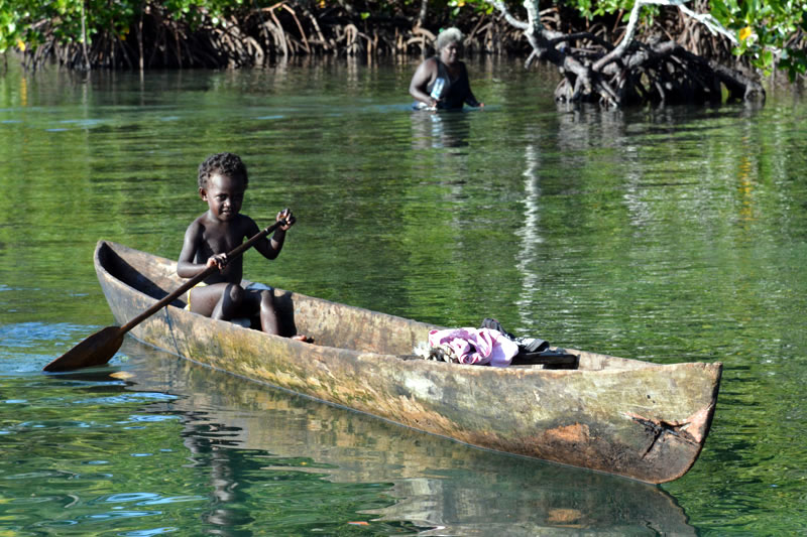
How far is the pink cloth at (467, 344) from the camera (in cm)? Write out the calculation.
Edge pixels: (428, 342), (518, 348)
Real size ≈ 37.6 cm
Size in the image = √((518 − 428)² + (348 − 342)²) = 90 px
Focal length ≈ 2590 px
Distance from the camera = focal length × real size ÷ size in the image = 2590 × 37.6 ÷ 90 = 1082.0 cm
